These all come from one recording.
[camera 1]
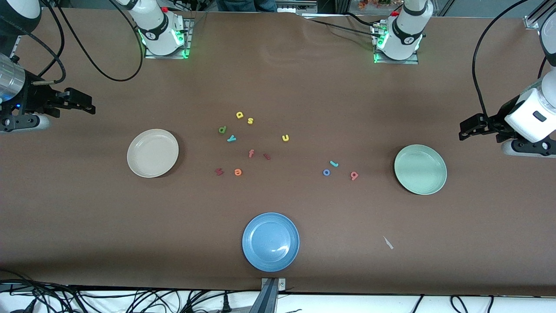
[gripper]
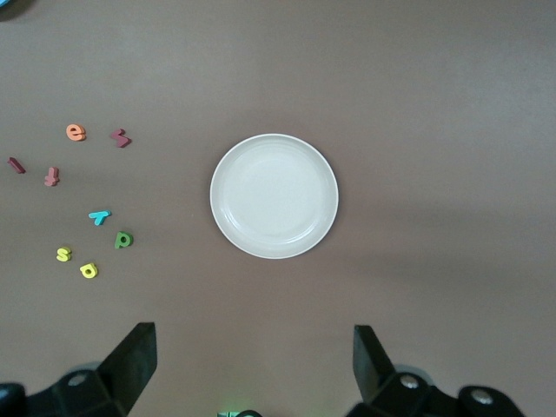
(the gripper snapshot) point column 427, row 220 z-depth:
54 centimeters
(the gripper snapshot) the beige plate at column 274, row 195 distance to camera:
54 centimeters
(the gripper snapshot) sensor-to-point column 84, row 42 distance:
50 centimeters
